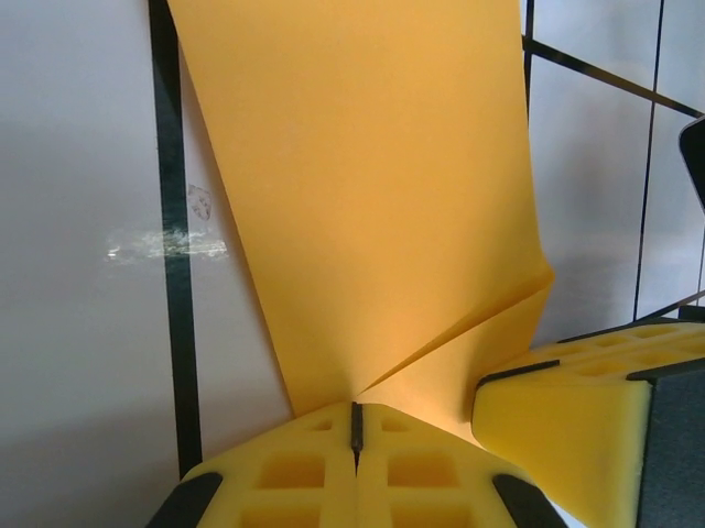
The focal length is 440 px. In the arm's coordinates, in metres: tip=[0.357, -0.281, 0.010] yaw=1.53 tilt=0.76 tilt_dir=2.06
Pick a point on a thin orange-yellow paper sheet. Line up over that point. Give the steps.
Thin orange-yellow paper sheet: pixel (366, 120)
Going straight down, the gripper lands at: (349, 420)
Offset right in the image ≈ 0.002 m
Offset up in the image ≈ 0.064 m
Image right, in the arm's axes = (cos(yaw), sin(yaw)) = (cos(1.53), sin(1.53)) = (0.041, 0.999)
Image up, in the arm's axes = (-sin(yaw), cos(yaw)) = (-0.999, 0.041)
Move = offset right × image right + offset up × image up = 0.002 × (0.041, 0.999) + 0.064 × (-0.999, 0.041) = (-0.064, 0.005) m
Target = tip + move = (0.357, -0.281) + (-0.064, 0.005) = (0.293, -0.276) m
Distance to move = √((-0.064)² + 0.005²) = 0.064 m
Already lined up (within 0.02 m)? 0.064 ≥ 0.02, so no
